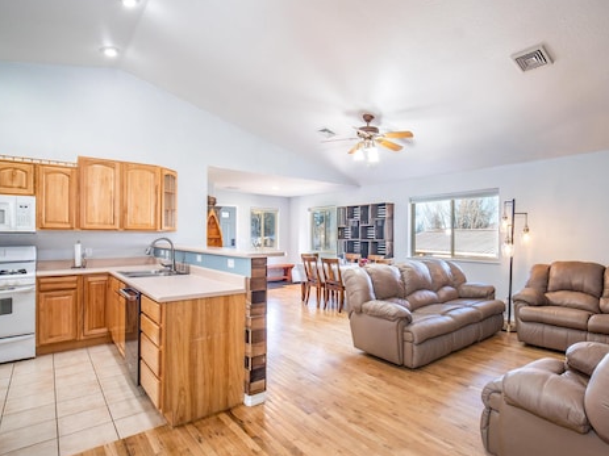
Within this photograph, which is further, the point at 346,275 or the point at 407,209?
the point at 407,209

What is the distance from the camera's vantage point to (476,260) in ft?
17.9

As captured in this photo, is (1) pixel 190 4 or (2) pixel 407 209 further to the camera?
(2) pixel 407 209

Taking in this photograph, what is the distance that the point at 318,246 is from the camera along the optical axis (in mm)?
9134

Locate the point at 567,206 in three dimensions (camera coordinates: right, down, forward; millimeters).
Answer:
(3824, -306, 4450)

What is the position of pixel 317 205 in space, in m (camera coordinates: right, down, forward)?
(0.42, -0.59, 9.04)

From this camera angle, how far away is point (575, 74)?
2.93m

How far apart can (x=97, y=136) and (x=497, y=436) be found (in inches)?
210

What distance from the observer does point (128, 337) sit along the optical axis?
3257 mm

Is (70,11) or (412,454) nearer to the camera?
(412,454)

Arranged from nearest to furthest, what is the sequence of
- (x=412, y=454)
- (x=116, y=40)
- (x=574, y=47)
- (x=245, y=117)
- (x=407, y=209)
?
(x=412, y=454) < (x=574, y=47) < (x=116, y=40) < (x=245, y=117) < (x=407, y=209)

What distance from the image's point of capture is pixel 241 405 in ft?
9.00

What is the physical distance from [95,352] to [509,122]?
564cm

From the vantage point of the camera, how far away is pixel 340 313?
562 cm

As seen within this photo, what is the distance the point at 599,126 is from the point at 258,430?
4845 mm

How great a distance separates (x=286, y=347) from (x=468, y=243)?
3758 mm

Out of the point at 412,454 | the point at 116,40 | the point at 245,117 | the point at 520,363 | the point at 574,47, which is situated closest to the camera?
the point at 412,454

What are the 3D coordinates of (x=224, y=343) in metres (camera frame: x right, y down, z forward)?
(-0.59, 0.89, 2.68)

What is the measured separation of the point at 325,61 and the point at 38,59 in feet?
11.0

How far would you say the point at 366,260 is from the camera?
6.69 metres

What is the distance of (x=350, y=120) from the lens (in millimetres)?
4776

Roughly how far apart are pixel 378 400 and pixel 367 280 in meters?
1.42

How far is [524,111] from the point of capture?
12.1 feet
